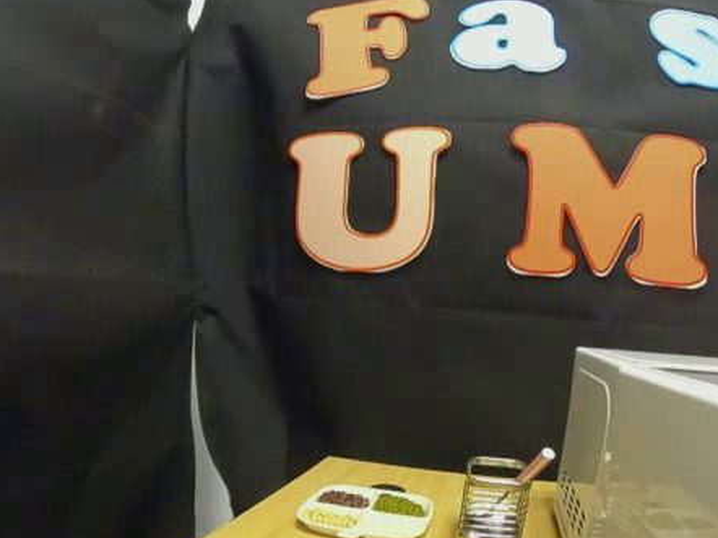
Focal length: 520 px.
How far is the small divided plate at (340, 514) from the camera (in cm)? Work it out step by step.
Actual size: about 15.7 cm
Opposite edges: (300, 506), (429, 523)
Apparent size = sqrt((429 - 300)^2 + (523 - 506)^2) = 130 px
Distance from the camera = focal length * actual size / apparent size = 520 * 15.7 / 130 = 62.8 cm
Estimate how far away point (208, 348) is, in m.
1.017
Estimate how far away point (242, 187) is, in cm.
101.2
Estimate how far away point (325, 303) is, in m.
0.966
